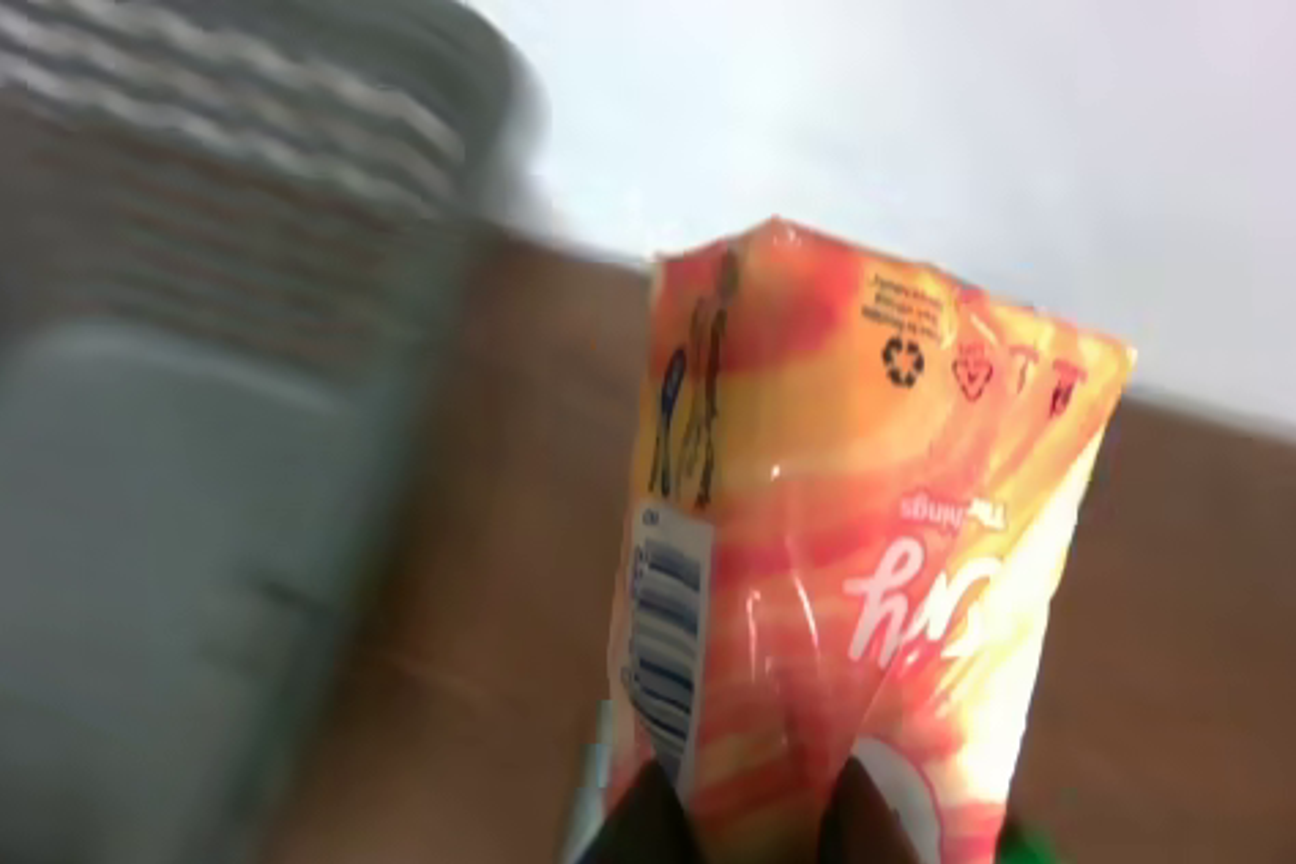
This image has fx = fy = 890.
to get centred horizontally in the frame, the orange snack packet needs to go left.
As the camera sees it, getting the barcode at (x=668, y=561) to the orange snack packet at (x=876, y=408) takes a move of 1.8 centimetres to the right, 1.4 centimetres up and 0.5 centimetres back.
